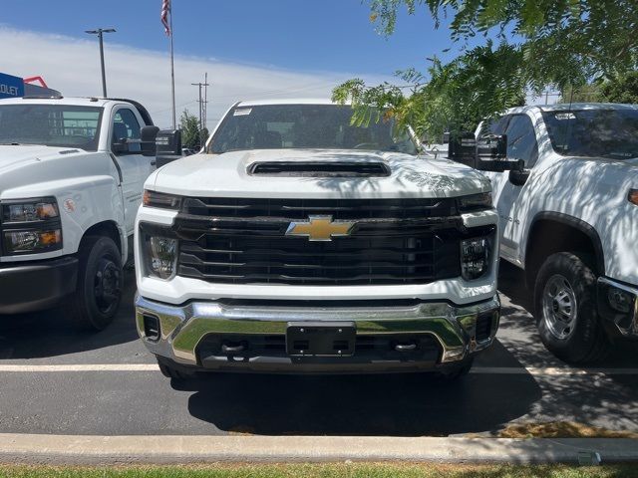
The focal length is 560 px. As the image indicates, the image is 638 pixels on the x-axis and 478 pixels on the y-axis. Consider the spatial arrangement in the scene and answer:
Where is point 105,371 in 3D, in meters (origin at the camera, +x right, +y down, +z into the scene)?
(-1.66, 1.03, 4.31)

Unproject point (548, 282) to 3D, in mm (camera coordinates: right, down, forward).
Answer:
(1845, 348, 4473)

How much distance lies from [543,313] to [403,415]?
165cm

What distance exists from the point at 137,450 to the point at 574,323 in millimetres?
3109

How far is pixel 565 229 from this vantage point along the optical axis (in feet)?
14.4

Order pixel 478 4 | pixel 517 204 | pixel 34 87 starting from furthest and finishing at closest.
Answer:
1. pixel 34 87
2. pixel 517 204
3. pixel 478 4

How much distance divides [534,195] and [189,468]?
3.57 metres

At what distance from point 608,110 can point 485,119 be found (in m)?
3.80

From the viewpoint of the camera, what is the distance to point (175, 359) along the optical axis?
3.12 meters

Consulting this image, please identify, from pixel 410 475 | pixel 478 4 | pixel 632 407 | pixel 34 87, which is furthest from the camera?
pixel 34 87

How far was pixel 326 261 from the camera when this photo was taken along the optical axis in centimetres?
310

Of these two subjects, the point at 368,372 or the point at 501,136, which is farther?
the point at 501,136

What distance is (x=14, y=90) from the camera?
13.6 metres

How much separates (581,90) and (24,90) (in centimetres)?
1494

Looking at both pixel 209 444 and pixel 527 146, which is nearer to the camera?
pixel 209 444

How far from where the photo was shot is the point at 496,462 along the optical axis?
2945mm

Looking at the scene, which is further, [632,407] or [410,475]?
[632,407]

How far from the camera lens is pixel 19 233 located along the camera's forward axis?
13.6 ft

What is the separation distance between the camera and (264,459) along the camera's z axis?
3004 millimetres

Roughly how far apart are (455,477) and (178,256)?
6.20ft

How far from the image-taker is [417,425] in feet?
11.6

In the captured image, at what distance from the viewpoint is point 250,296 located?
119 inches

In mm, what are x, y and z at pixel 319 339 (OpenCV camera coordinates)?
(3, 530, 2945)
